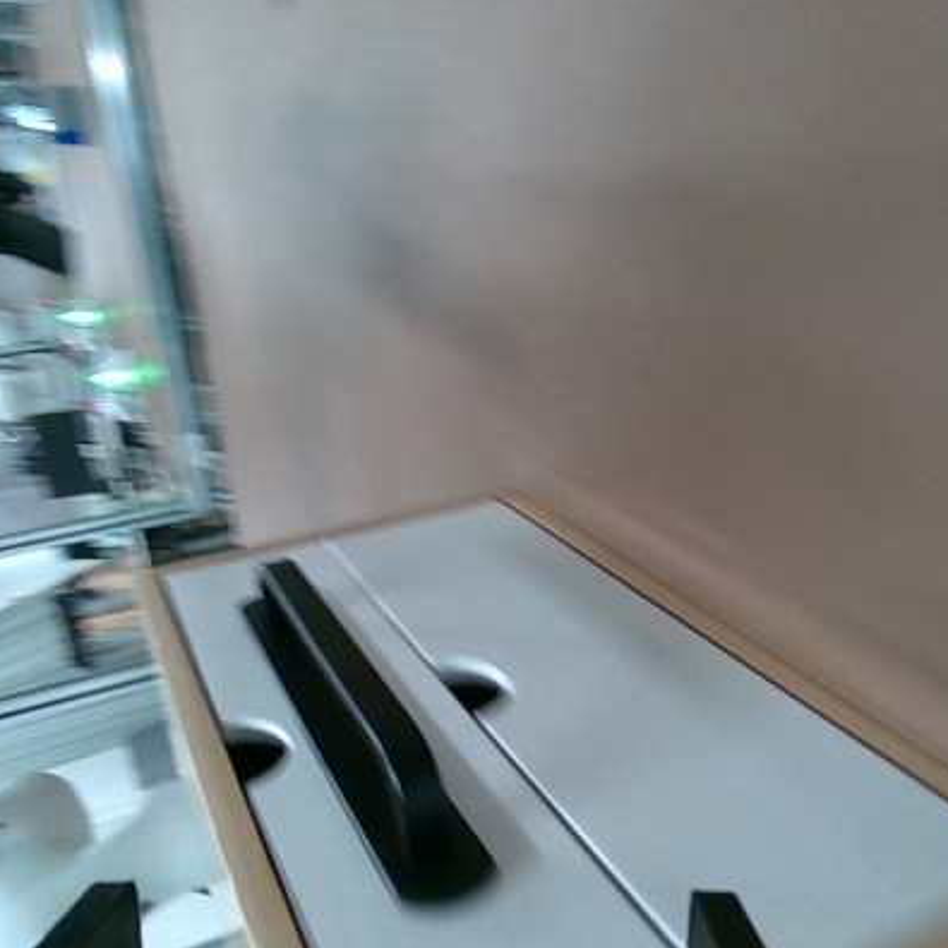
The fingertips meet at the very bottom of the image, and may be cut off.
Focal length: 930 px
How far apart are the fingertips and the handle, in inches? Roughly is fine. 3
